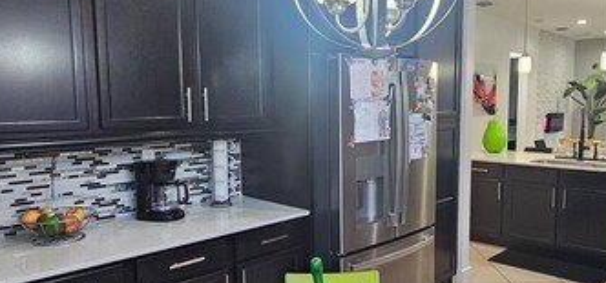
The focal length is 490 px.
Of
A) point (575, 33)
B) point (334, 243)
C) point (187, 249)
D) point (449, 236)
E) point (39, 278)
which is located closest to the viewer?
point (39, 278)

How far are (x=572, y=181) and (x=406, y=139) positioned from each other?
2.24 m

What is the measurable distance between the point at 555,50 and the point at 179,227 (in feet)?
29.9

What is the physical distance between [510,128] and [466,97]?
5.33m

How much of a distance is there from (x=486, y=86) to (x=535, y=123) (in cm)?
230

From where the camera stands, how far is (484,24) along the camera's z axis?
284 inches

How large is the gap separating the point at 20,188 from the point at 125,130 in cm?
54

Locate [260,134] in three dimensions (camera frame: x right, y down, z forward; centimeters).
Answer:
(-23, -4, 277)

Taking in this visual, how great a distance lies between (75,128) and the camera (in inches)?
81.9

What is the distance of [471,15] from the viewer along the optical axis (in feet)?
11.5

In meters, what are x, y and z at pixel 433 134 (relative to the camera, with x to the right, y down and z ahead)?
(0.80, -0.04, 2.91)

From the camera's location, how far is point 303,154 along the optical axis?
2.56 meters

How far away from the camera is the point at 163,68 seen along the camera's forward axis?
91.4 inches

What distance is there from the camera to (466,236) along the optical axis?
3.67m

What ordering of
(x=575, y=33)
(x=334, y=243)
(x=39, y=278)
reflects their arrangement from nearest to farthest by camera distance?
(x=39, y=278) → (x=334, y=243) → (x=575, y=33)

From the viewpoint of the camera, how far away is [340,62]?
2438mm

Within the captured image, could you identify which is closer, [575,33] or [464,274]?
[464,274]

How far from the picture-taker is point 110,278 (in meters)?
1.91

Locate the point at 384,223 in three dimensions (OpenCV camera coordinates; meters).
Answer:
(0.46, 0.46, 2.65)

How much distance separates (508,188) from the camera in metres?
4.45

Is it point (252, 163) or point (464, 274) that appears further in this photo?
point (464, 274)

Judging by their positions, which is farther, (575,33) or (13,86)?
(575,33)

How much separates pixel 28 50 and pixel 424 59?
216 cm
